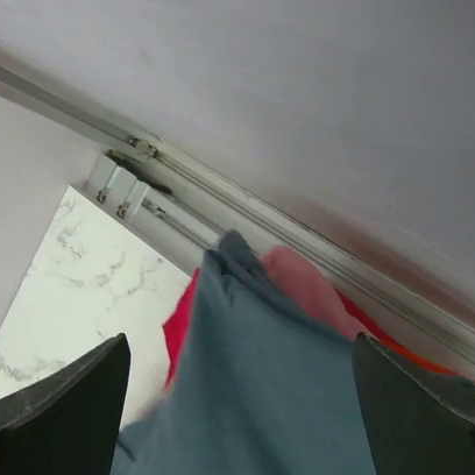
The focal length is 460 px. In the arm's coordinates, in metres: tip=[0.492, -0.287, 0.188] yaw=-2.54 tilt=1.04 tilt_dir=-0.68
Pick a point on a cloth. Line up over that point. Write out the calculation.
Cloth: pixel (250, 465)
Spot straight below the gripper: (328, 337)
Offset right in the picture ≈ -0.045 m
Offset up in the picture ≈ -0.071 m
Picture right, in the arm's axes = (cos(yaw), sin(yaw)) = (cos(-2.54), sin(-2.54)) = (-0.824, -0.566)
Picture up, in the arm's axes = (-sin(yaw), cos(yaw)) = (0.566, -0.824)
Move = offset right · picture right + offset up · picture up = -0.045 · (-0.824, -0.566) + (-0.071) · (0.566, -0.824) = (-0.003, 0.084) m
Goal = tip + move = (0.492, -0.287) + (-0.003, 0.084) = (0.489, -0.203) m
Distance to move = √((-0.003)² + 0.084²) = 0.084 m
Lined up to begin with (within 0.02 m)? 0.084 ≥ 0.02, so no
